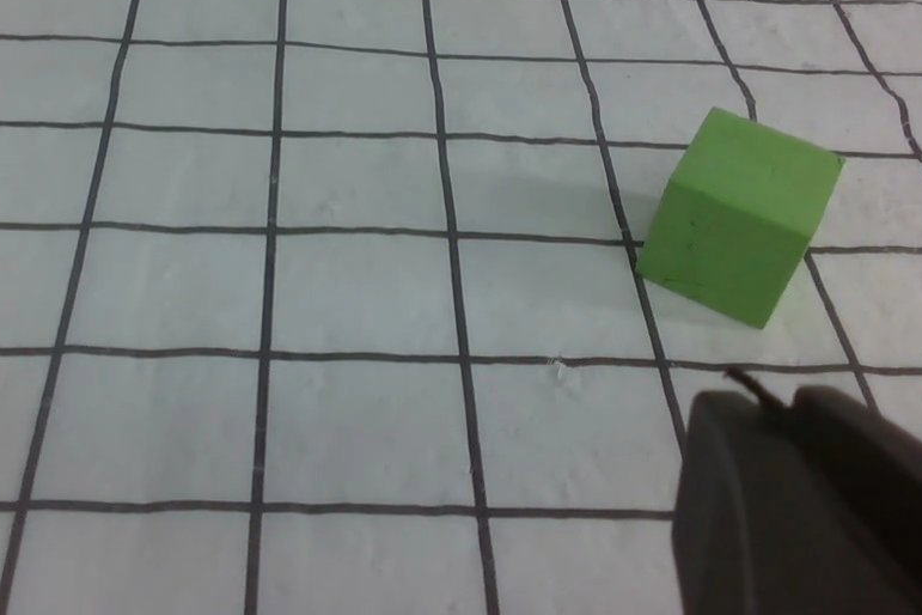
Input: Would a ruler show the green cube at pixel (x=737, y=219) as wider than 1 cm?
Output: yes
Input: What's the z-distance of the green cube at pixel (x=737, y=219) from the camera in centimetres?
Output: 25.2
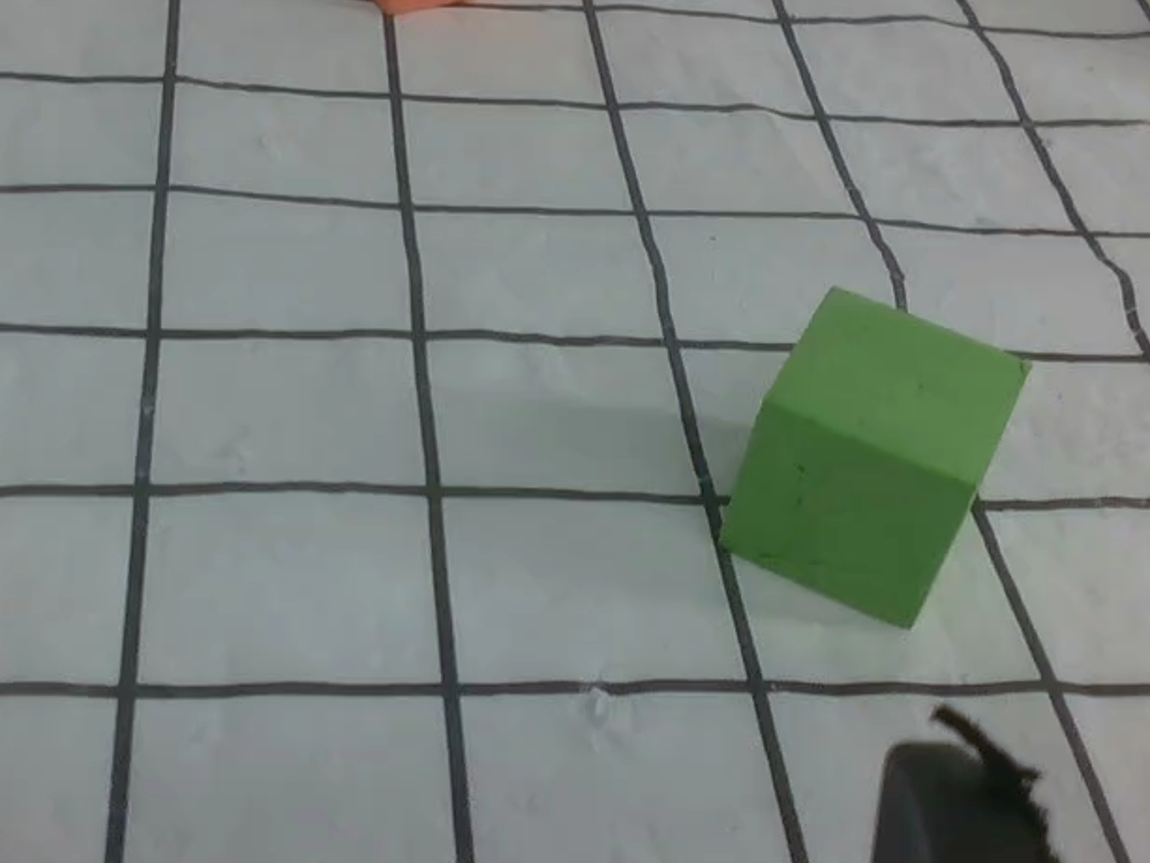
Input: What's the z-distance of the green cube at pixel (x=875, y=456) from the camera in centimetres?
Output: 25.2
